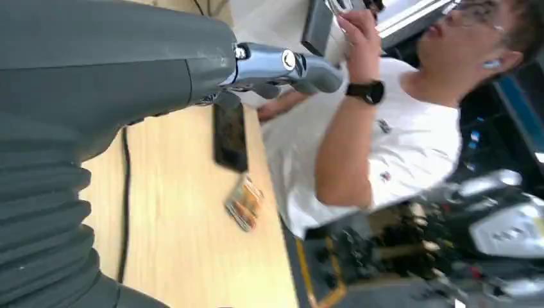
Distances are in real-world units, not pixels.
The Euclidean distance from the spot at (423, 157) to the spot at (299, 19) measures 381 mm.
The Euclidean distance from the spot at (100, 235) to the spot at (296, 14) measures 378 mm.
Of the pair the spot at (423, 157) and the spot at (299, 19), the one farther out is the spot at (423, 157).
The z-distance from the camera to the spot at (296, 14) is 408 mm.
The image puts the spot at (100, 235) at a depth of 270 mm.
